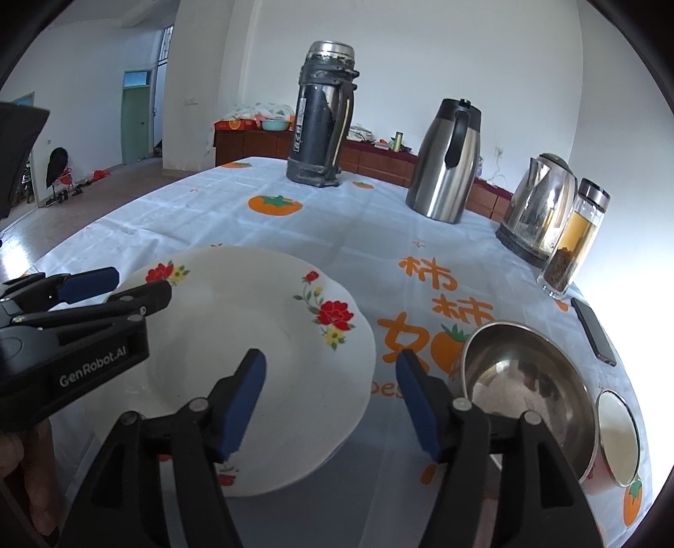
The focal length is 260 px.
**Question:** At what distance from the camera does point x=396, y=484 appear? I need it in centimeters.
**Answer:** 11.3 cm.

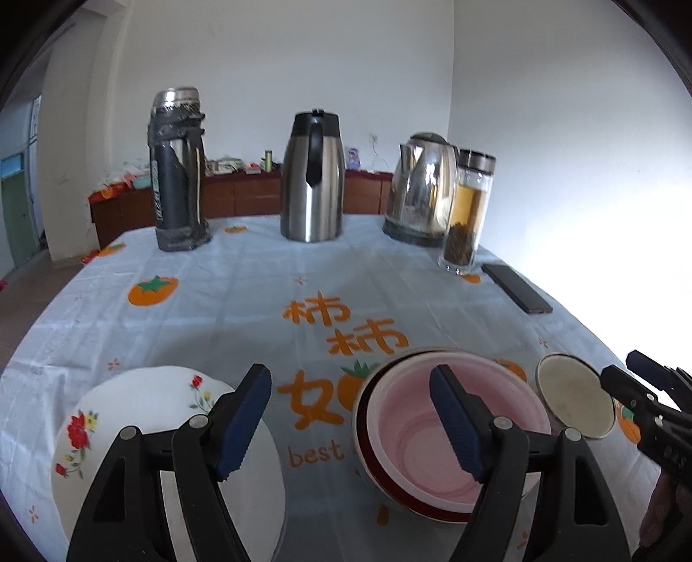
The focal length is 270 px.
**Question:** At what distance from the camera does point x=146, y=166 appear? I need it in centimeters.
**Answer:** 172.9 cm.

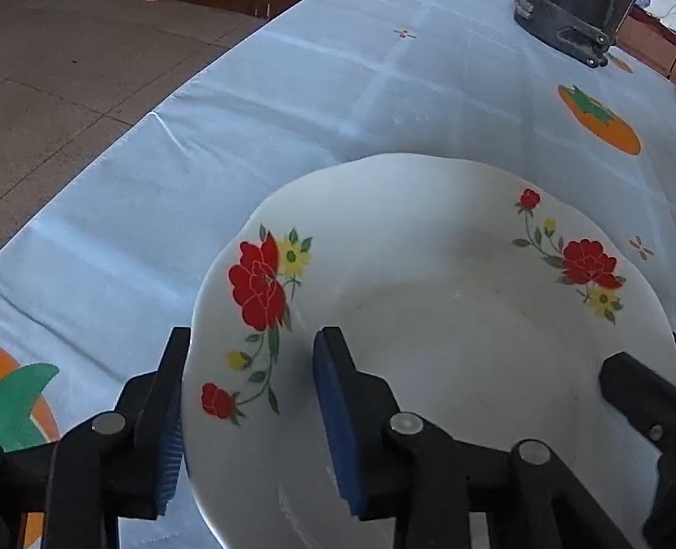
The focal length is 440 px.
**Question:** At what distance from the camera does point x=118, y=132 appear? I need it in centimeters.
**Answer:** 138.0 cm.

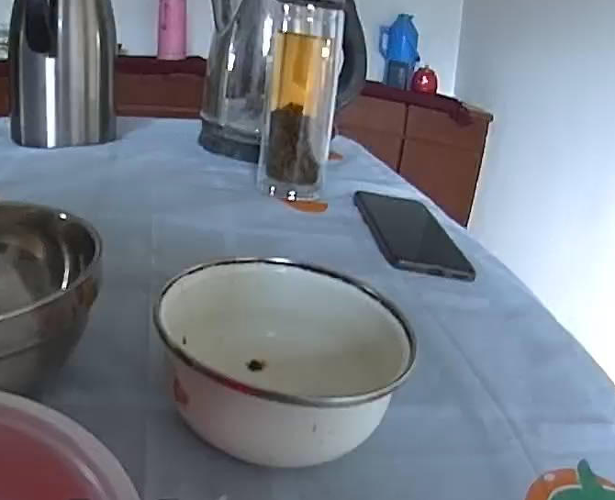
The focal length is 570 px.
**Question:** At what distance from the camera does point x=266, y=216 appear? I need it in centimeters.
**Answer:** 46.6 cm.

